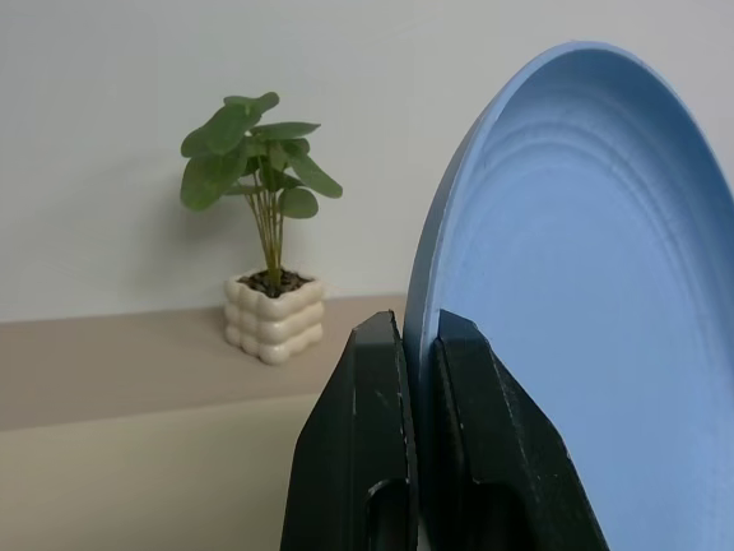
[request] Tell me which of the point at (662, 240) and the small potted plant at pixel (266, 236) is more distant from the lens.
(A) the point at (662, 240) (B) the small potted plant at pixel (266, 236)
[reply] (B) the small potted plant at pixel (266, 236)
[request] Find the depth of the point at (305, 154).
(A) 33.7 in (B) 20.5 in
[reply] (B) 20.5 in
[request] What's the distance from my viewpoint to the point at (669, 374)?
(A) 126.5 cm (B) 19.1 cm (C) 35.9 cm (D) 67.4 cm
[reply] (B) 19.1 cm
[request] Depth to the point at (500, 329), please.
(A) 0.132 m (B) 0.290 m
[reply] (A) 0.132 m
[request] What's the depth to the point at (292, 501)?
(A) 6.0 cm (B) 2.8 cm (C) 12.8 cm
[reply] (A) 6.0 cm
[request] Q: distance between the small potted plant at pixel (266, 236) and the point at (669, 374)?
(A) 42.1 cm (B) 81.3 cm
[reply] (A) 42.1 cm
